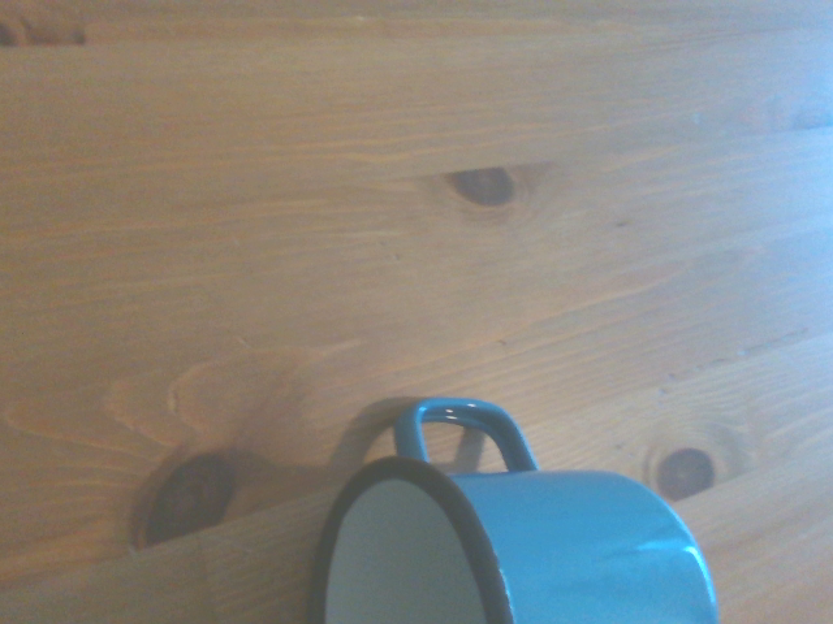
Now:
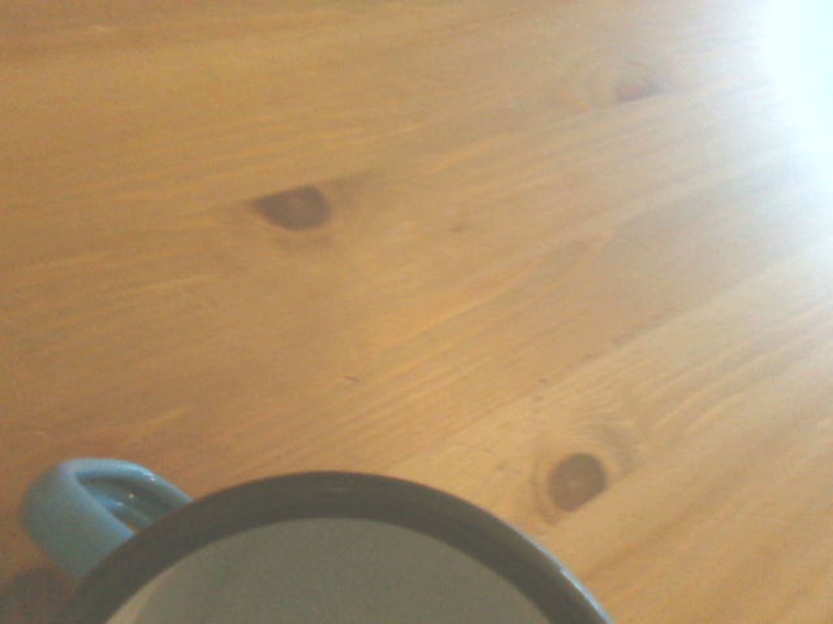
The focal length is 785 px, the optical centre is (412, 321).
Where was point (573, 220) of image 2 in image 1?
[729, 231]
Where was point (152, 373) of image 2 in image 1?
[344, 307]
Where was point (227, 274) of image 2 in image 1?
[415, 233]
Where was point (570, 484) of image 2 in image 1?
[679, 475]
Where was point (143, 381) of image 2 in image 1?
[336, 312]
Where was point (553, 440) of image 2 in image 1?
[671, 431]
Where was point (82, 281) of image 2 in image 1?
[303, 220]
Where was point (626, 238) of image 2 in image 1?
[777, 256]
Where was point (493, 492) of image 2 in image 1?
[608, 467]
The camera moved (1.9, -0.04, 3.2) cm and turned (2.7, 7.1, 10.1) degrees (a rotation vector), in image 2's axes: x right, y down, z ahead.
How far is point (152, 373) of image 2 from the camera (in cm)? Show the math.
Match in image 1: (344, 307)
Lens distortion: small
Corrected for the turn = (344, 307) rotated by (-2.7, -7.1, -10.1) degrees = (247, 365)
Shift in x = 247 - 152 = 95 px
Pixels from centre = 247 - 412 = -165 px
Depth = (focal length * move right - pixels from centre * move ahead) / shift = (785 * 1.9 - (-165) * 3.2) / 95 = (1491.5 - (-528)) / 95 = 2019.5 / 95 = 21.3 cm
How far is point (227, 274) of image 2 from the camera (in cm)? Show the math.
Match in image 1: (415, 233)
Lens distortion: small
Corrected for the turn = (415, 233) rotated by (-2.7, -7.1, -10.1) degrees = (306, 279)
Shift in x = 306 - 227 = 79 px
Pixels from centre = 306 - 412 = -106 px
Depth = (focal length * move right - pixels from centre * move ahead) / shift = (785 * 1.9 - (-106) * 3.2) / 79 = (1491.5 - (-339.2)) / 79 = 1830.7 / 79 = 23.2 cm
